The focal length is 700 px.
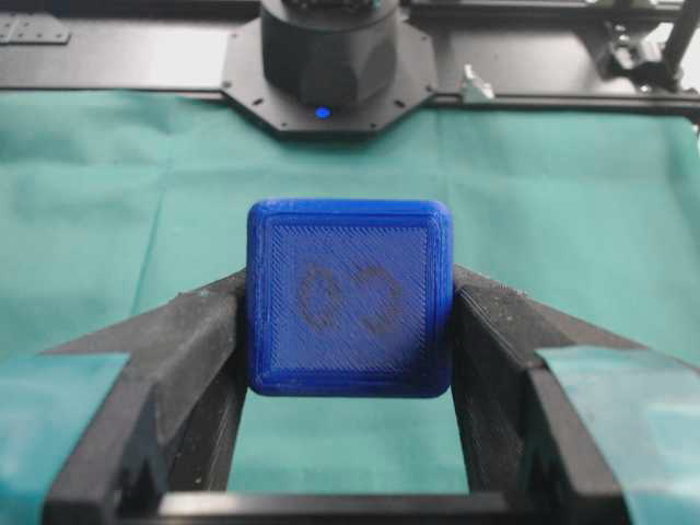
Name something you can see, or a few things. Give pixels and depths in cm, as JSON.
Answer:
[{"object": "block", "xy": [348, 311], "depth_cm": 16.3}]

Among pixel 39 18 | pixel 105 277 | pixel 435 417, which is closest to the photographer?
pixel 435 417

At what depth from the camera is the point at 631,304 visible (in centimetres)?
52.6

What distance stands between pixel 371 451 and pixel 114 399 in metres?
0.374

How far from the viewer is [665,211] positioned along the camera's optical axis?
0.586 metres

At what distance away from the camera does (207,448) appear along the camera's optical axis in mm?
135

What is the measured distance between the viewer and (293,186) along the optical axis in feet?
1.933

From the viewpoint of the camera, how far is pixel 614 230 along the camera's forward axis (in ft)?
1.873

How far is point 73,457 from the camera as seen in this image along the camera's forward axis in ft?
0.292

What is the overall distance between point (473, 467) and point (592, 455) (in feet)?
0.168

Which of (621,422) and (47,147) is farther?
(47,147)

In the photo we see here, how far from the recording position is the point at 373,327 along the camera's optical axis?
0.534 ft

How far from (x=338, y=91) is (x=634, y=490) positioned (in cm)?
56.2

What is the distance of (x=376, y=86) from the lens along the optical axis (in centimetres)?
63.4

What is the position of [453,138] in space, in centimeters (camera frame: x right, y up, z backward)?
(10.5, 10.9, -63.1)

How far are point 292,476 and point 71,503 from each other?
1.206 ft

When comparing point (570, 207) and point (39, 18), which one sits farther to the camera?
point (39, 18)

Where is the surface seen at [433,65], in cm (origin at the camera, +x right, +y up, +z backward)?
(9.2, 18.6, -66.7)
